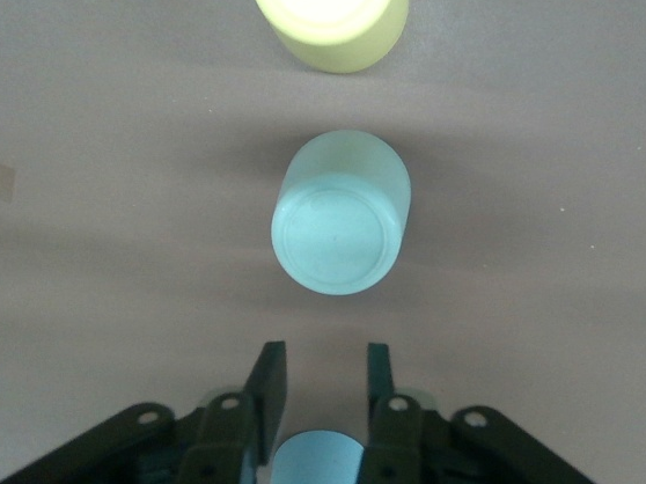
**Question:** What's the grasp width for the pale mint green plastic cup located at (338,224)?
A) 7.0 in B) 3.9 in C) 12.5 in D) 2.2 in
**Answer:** D) 2.2 in

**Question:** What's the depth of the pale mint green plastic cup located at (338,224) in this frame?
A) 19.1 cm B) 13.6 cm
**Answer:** A) 19.1 cm

